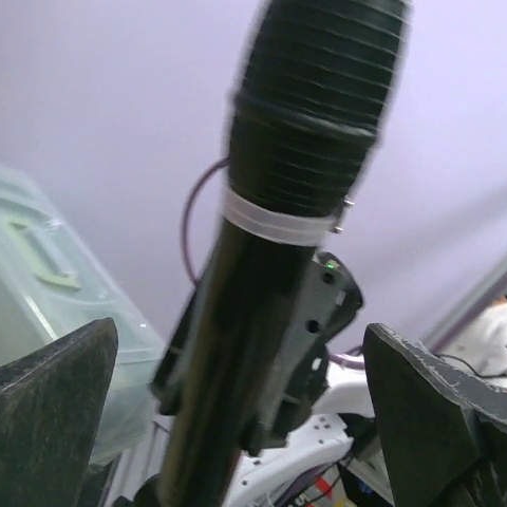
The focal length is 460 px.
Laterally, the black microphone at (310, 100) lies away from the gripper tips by 1.9 centimetres to the right.
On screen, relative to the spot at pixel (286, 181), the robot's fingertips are lower.
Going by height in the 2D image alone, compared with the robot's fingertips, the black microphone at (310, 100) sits higher.
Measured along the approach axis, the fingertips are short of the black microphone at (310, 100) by 2.2 centimetres.
